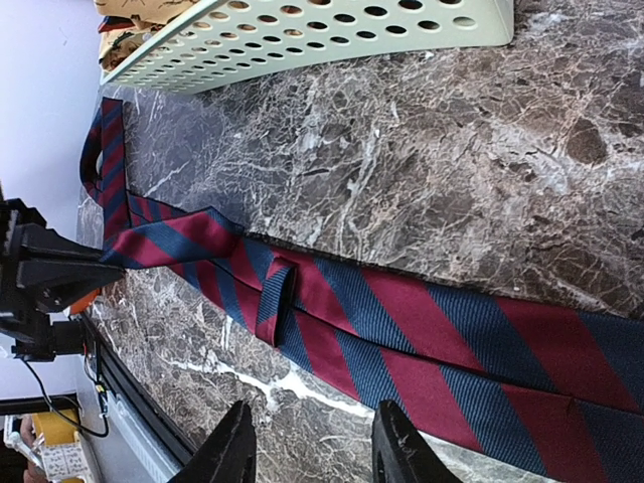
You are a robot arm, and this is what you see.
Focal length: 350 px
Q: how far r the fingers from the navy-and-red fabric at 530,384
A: 7.7 centimetres.
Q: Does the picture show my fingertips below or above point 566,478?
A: Above.
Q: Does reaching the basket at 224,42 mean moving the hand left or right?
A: Left.
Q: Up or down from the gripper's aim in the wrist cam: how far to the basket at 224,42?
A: 11.4 centimetres up.
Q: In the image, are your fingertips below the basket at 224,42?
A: Yes.
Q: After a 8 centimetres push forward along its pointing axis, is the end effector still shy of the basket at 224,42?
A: Yes.
